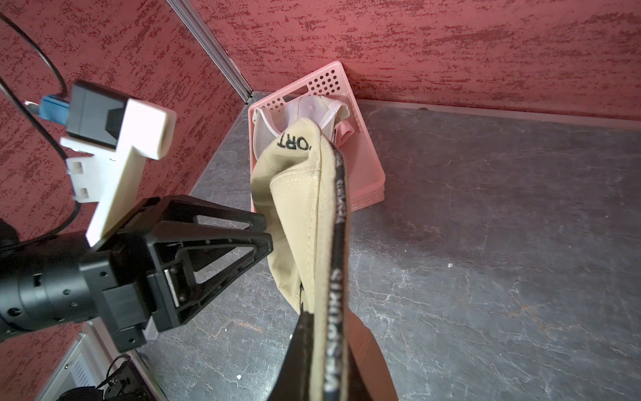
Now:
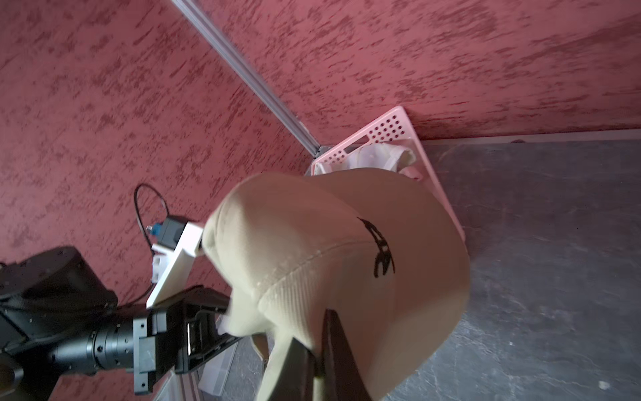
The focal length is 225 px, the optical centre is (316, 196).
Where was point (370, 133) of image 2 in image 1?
[309, 84]
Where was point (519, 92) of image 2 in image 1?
[430, 68]
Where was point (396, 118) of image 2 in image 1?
[334, 73]
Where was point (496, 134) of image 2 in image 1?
[410, 101]
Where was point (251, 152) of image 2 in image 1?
[171, 86]
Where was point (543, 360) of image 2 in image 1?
[422, 257]
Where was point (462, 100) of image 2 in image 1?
[390, 66]
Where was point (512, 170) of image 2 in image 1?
[417, 131]
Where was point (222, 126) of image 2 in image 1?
[128, 44]
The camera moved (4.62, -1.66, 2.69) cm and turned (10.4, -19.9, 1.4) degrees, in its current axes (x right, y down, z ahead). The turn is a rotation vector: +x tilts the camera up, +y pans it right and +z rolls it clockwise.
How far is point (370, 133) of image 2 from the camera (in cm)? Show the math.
Same point in image 1: (309, 84)
Lens distortion: small, but non-square pixels can throw off triangulation
Estimated depth ≈ 54.0 cm
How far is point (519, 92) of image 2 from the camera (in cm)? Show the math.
Same point in image 1: (430, 68)
Lens distortion: small, but non-square pixels can throw off triangulation
Estimated depth ≈ 34.6 cm
